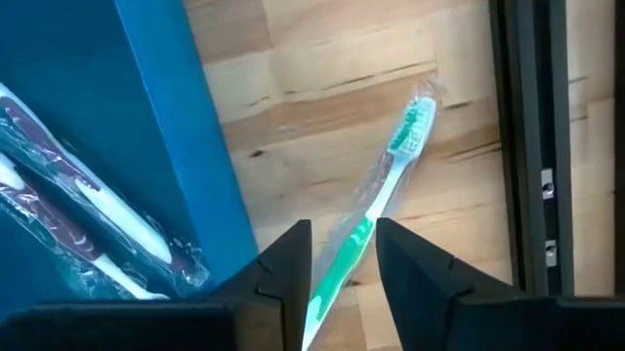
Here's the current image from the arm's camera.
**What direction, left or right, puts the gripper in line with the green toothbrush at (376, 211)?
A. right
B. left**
A

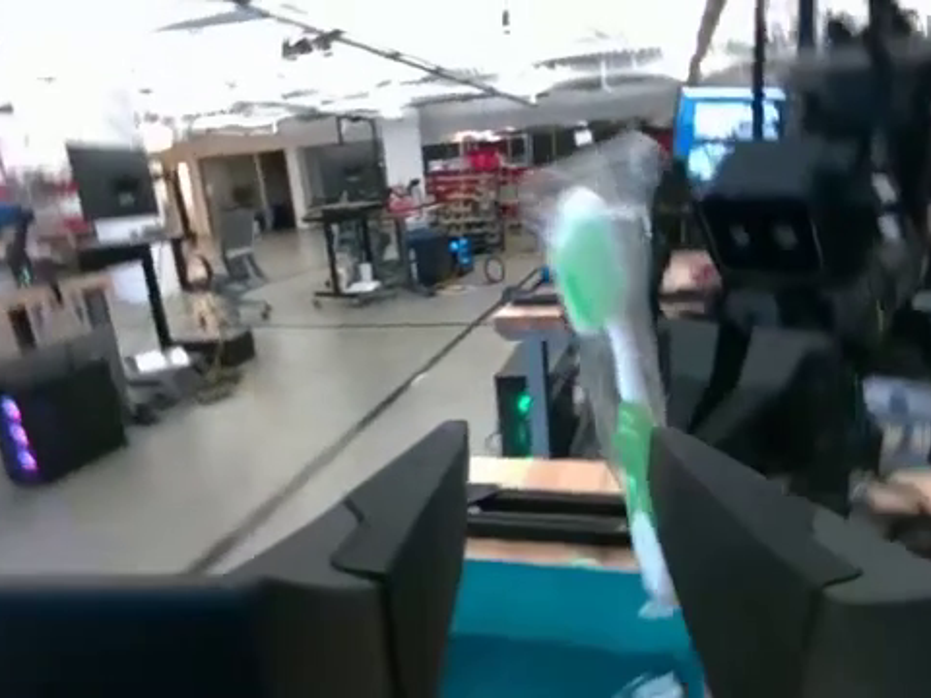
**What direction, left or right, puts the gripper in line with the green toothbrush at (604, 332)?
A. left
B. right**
B

